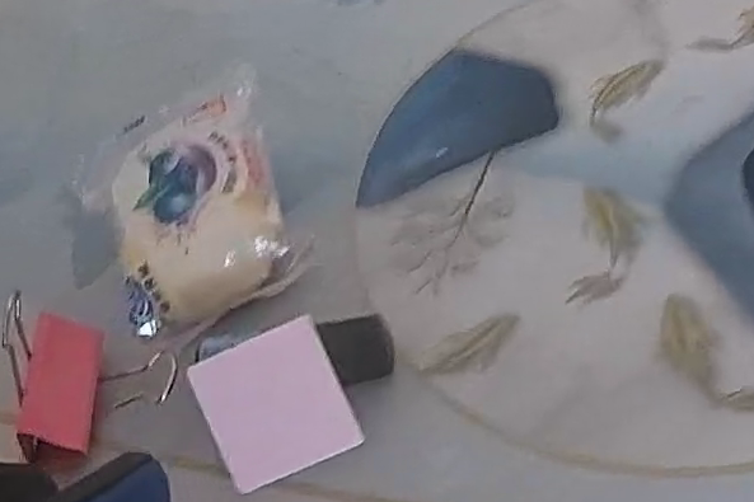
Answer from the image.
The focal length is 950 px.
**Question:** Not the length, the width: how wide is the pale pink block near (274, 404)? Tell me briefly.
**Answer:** For the pale pink block near (274, 404), the width is 1.6 in.

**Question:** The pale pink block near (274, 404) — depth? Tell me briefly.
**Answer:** The pale pink block near (274, 404) is at a depth of 10.9 in.

